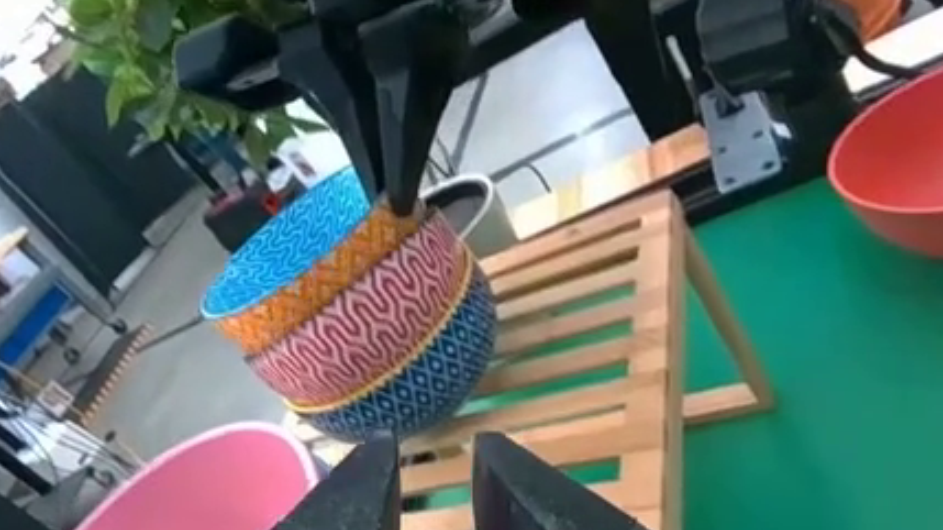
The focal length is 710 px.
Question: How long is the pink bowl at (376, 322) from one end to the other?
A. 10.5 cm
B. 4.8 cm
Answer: A

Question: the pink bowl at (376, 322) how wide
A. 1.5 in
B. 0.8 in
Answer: A

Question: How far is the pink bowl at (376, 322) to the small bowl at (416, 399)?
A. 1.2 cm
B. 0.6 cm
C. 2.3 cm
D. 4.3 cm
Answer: D

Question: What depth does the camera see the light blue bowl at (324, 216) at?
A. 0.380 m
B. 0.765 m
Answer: A

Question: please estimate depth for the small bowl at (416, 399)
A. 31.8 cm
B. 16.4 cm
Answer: A

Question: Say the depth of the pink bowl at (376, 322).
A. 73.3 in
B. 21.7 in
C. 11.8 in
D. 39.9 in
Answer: C

